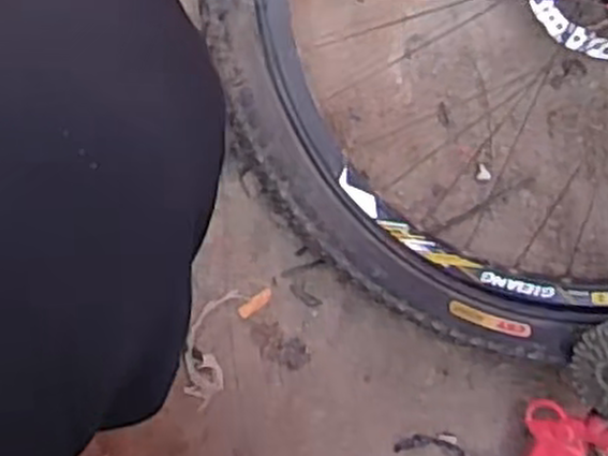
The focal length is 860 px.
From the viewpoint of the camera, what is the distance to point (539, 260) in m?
0.755

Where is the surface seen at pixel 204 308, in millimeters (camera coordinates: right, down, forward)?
(-83, 65, 734)

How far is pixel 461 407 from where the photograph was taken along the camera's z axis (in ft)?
2.558

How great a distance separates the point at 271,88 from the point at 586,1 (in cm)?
24.9

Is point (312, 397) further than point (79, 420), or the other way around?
point (312, 397)

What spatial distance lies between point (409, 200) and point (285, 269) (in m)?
0.119

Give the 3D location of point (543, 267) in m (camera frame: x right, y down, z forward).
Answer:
(0.206, 0.033, 0.752)

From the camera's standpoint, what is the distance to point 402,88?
0.707m

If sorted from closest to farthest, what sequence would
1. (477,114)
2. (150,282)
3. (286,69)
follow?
1. (150,282)
2. (286,69)
3. (477,114)

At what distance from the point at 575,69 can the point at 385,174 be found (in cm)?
18.6

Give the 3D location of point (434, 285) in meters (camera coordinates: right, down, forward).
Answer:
(0.105, 0.045, 0.700)

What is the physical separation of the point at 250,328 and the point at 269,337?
0.060ft

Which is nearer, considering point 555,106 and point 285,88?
point 285,88

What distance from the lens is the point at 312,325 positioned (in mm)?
744

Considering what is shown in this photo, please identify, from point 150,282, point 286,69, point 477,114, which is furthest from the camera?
point 477,114

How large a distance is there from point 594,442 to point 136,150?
21.39 inches

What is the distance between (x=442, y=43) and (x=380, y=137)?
9.4 centimetres

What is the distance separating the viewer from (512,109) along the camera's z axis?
70.0 cm

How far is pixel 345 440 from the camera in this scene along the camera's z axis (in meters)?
0.777

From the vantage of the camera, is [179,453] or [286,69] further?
[179,453]

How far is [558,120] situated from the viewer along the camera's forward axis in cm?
72.3

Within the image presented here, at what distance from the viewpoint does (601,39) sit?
655 mm

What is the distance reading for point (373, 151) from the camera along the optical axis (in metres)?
0.715
